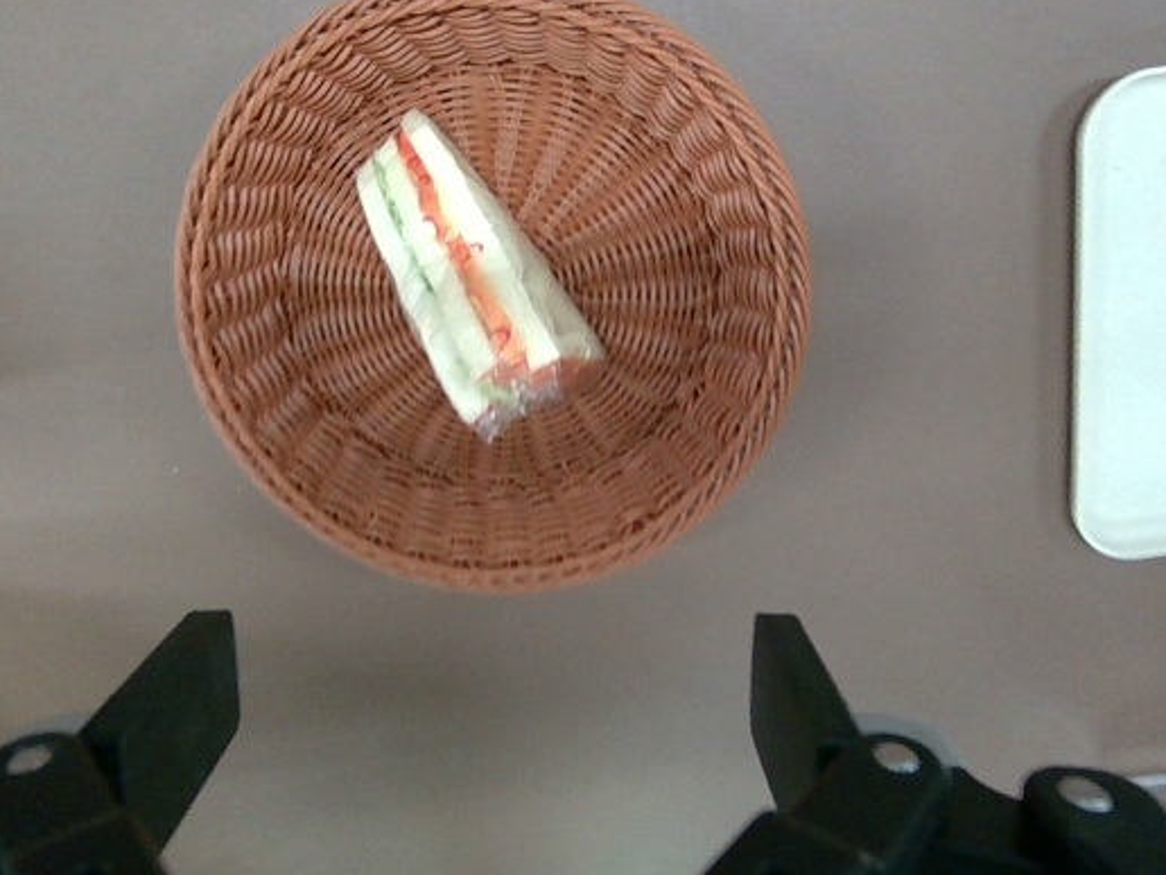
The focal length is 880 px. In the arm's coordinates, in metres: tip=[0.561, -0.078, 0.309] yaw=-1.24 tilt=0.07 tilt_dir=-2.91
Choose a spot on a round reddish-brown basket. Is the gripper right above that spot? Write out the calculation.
Round reddish-brown basket: pixel (633, 161)
Going straight down, the gripper lands at: (535, 373)
Error right in the picture ~ 0.045 m
Error up in the picture ~ 0.075 m
Picture right, in the arm's axes = (cos(yaw), sin(yaw)) = (cos(-1.24), sin(-1.24)) = (0.325, -0.946)
Picture up, in the arm's axes = (-sin(yaw), cos(yaw)) = (0.946, 0.325)
Move = error right * picture right + error up * picture up = 0.045 * (0.325, -0.946) + 0.075 * (0.946, 0.325) = (0.086, -0.018) m
Target = tip + move = (0.561, -0.078) + (0.086, -0.018) = (0.647, -0.096) m
Distance to move = sqrt(0.086**2 + (-0.018)**2) = 0.088 m
Lined up (within 0.02 m)? 0.088 >= 0.02, so no
